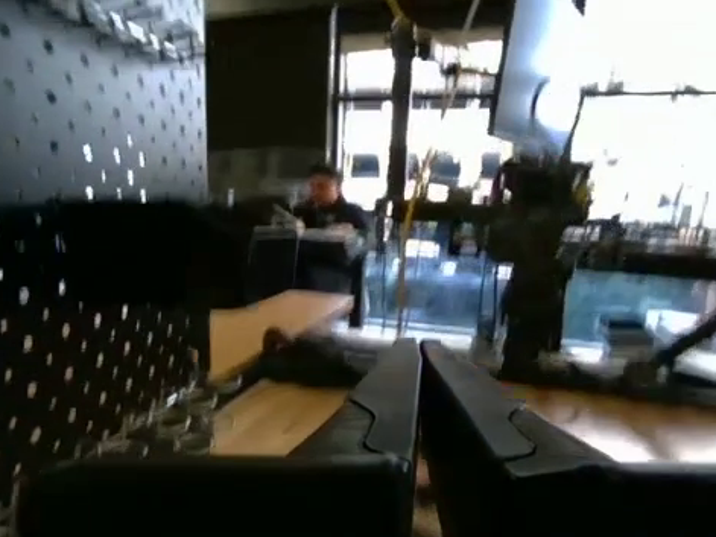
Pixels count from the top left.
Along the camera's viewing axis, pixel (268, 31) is 366.8 cm out.
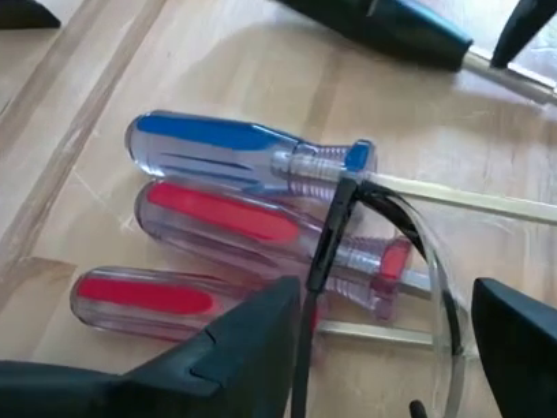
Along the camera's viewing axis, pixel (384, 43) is 21.0 cm out.
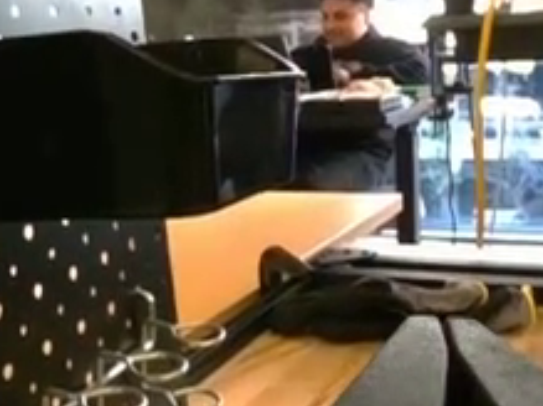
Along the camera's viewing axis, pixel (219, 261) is 100.0 cm out.
